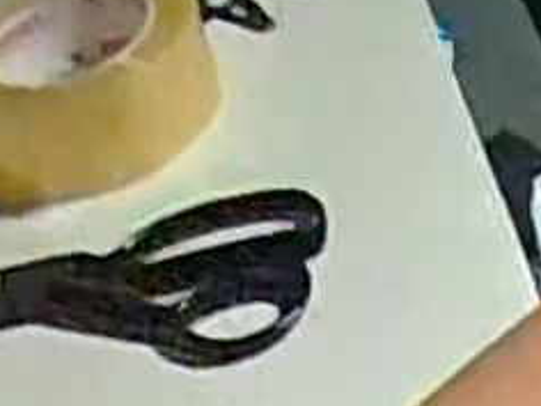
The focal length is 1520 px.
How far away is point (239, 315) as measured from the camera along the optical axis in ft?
1.873

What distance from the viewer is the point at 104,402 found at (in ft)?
1.973

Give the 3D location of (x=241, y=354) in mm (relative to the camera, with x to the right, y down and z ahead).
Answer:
(-10, 55, 563)

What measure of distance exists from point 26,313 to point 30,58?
158 millimetres

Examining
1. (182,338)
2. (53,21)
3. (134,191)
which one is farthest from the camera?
(53,21)

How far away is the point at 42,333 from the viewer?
0.597m

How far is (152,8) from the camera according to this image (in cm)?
69.4

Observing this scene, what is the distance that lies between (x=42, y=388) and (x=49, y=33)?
7.31 inches

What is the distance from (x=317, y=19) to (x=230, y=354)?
0.749ft

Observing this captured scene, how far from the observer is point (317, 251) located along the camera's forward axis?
1.950 ft

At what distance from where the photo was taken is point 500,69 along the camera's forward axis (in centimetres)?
111.8

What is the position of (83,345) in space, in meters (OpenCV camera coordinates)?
(-0.070, 0.054, 0.592)

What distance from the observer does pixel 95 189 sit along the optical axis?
650 mm

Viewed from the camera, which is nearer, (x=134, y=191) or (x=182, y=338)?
(x=182, y=338)

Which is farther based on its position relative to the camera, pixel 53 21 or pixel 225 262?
pixel 53 21

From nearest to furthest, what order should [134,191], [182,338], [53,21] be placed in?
[182,338] < [134,191] < [53,21]

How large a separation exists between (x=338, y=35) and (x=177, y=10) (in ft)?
0.297

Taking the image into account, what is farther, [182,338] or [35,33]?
[35,33]

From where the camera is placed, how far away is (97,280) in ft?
1.981

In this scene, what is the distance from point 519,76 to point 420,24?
414 mm

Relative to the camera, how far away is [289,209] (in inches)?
24.00

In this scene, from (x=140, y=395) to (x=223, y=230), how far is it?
2.76 inches

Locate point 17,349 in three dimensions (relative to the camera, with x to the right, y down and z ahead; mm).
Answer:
(-96, 56, 603)
